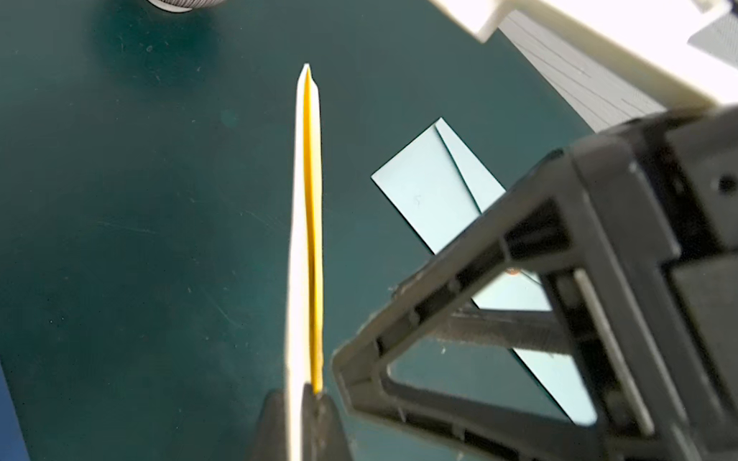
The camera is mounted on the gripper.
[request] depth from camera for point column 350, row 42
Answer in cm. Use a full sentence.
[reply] The distance from the camera to point column 350, row 42 is 41.5 centimeters.
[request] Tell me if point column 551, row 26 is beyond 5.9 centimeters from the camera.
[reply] Yes.
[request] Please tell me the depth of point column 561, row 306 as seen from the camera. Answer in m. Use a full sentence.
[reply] The estimated depth of point column 561, row 306 from the camera is 0.105 meters.
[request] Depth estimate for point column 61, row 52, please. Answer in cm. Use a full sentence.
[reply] Seen from the camera, point column 61, row 52 lies at a depth of 26.8 centimeters.
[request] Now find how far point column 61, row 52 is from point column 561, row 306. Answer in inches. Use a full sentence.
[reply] Point column 561, row 306 and point column 61, row 52 sit about 12.0 inches from each other.
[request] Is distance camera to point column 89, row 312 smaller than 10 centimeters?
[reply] No.
